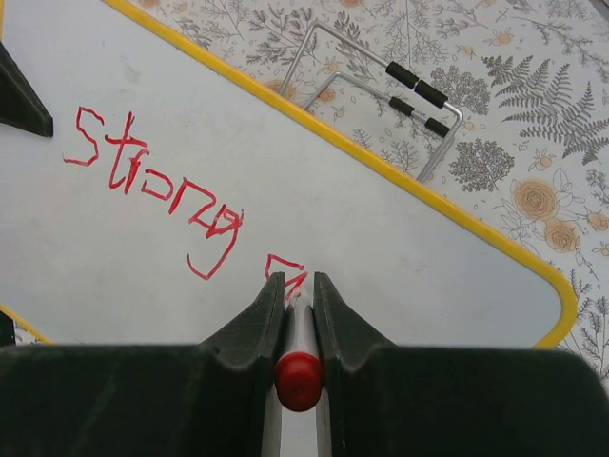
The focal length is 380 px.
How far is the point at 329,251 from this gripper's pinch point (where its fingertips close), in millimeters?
51

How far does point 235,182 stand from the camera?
0.20m

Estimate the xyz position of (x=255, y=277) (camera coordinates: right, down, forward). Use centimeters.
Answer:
(-2.9, 2.6, 21.6)

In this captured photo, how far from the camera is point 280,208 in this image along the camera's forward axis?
0.651 feet

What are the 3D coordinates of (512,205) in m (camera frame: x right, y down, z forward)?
(0.199, -0.026, 0.355)

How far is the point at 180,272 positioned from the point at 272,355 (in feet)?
0.56

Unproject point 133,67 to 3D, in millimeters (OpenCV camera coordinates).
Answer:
(-92, -89, 199)

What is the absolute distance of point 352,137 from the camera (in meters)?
0.40

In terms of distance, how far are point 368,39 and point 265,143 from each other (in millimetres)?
316

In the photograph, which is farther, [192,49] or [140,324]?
[140,324]

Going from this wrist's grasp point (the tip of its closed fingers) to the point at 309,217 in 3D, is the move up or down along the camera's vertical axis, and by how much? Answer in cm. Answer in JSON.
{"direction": "up", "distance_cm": 2.7}

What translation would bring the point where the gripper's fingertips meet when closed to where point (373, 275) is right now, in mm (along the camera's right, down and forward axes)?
(37, 3, 44)

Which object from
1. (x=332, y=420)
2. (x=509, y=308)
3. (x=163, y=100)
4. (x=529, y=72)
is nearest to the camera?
(x=332, y=420)

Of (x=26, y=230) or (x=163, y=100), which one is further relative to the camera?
(x=26, y=230)

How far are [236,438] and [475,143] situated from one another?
15.37 inches

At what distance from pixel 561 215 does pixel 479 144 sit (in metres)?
0.10

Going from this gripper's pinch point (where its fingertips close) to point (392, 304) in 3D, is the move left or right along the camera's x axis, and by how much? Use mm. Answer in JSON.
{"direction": "right", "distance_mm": 47}

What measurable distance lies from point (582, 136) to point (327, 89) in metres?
0.26

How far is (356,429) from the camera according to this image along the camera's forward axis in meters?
0.05

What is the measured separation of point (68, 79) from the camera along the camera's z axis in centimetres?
21.4

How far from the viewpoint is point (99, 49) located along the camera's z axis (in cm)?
20.2

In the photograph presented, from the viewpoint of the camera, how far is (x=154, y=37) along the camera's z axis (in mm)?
190

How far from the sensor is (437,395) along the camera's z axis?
0.103 feet

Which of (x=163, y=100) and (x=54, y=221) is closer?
(x=163, y=100)

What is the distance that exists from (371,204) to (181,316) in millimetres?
146

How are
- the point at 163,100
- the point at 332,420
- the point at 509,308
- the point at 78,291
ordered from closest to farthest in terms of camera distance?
the point at 332,420 < the point at 509,308 < the point at 163,100 < the point at 78,291

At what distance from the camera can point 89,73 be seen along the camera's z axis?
20.8 cm
